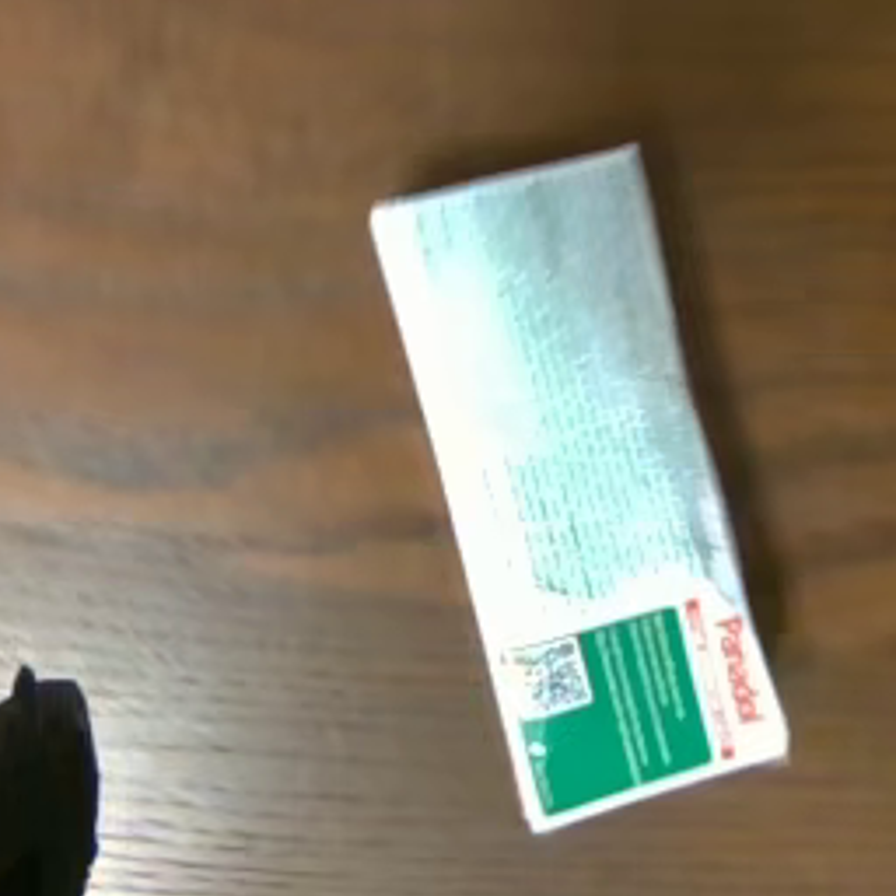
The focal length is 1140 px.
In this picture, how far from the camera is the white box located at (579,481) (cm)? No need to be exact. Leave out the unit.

21

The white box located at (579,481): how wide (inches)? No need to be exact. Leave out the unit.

2

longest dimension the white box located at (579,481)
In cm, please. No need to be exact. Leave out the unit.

12

